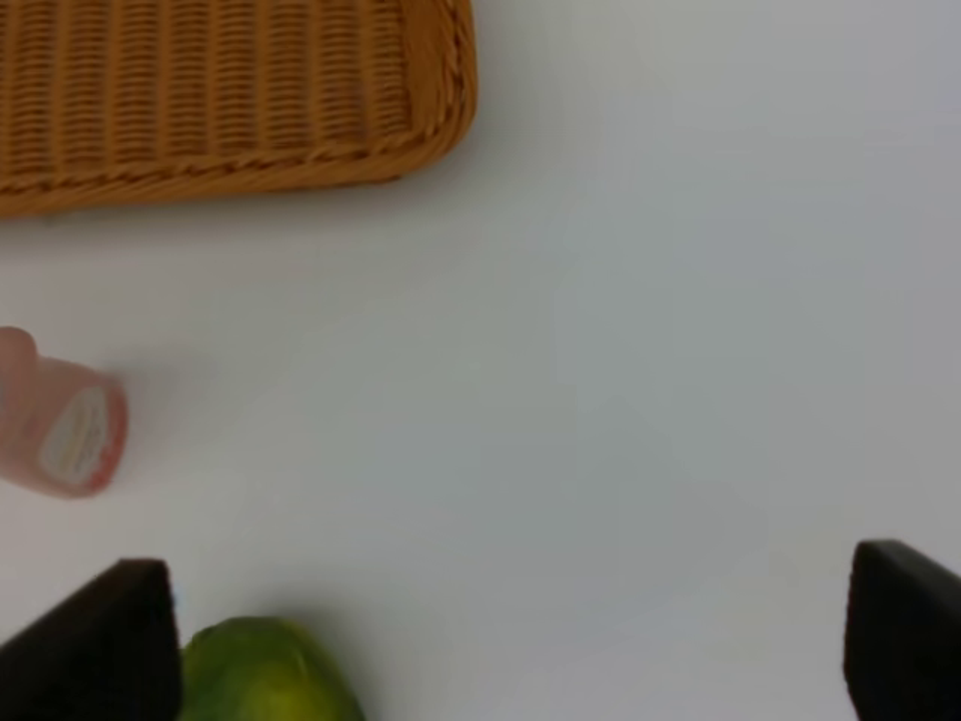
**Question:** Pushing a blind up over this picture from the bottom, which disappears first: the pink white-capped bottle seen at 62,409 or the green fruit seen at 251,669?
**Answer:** the green fruit

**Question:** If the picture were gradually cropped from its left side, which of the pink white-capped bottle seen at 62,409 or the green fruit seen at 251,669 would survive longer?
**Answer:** the green fruit

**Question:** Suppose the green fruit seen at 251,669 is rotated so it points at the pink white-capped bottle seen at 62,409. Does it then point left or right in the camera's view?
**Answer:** left

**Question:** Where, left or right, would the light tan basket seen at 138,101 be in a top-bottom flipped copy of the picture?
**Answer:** left

